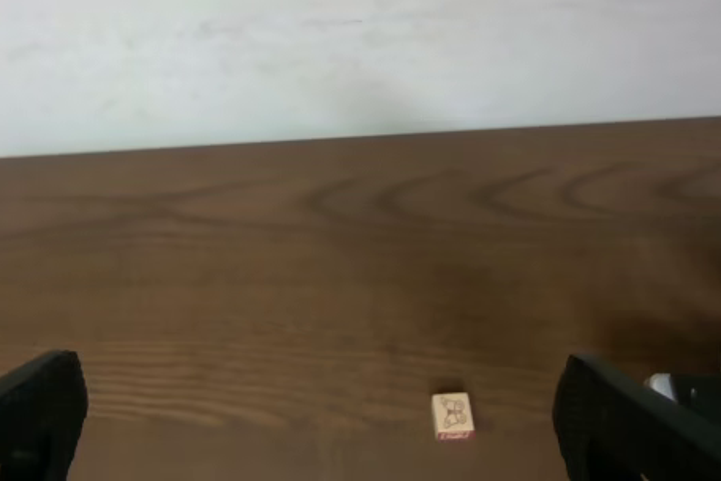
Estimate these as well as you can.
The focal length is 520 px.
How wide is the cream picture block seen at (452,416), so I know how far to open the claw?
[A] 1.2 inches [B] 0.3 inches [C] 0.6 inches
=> A
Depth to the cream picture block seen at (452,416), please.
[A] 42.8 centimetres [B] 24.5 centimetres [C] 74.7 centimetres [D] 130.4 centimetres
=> A
